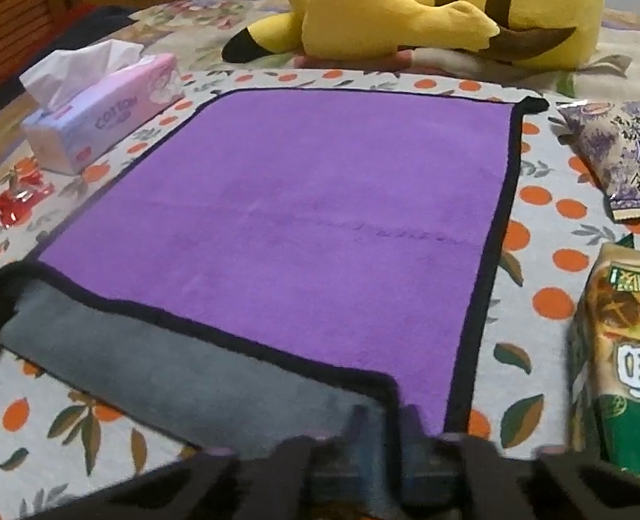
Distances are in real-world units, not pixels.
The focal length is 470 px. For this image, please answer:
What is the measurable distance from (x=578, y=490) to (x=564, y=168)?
0.905 ft

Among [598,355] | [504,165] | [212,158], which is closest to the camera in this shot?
[598,355]

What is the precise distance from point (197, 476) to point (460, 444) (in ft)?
0.179

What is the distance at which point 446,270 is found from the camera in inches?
8.90

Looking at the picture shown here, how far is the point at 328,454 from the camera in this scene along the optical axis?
0.304ft

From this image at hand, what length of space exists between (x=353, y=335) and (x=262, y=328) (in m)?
0.043

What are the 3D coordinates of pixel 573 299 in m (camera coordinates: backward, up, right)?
(-0.199, -0.017, 0.120)

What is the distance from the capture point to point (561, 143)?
12.20 inches

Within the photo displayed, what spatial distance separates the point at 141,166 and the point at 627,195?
361 millimetres

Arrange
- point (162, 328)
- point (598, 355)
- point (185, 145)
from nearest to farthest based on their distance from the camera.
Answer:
point (598, 355), point (162, 328), point (185, 145)

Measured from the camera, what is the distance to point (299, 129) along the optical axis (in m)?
0.365

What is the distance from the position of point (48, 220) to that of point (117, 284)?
0.487 ft

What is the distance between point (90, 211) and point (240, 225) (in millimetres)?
142

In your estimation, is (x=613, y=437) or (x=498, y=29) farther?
(x=498, y=29)

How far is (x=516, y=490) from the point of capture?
0.067 meters

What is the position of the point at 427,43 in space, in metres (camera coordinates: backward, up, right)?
(-0.443, 0.229, 0.105)

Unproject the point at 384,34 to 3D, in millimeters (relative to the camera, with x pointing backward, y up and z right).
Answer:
(-442, 236, 60)

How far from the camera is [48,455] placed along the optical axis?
18.3 cm

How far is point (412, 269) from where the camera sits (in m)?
0.230

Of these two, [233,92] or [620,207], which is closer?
[620,207]

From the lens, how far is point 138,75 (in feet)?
1.384

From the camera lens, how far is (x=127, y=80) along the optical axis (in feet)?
1.357

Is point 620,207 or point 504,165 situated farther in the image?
point 504,165
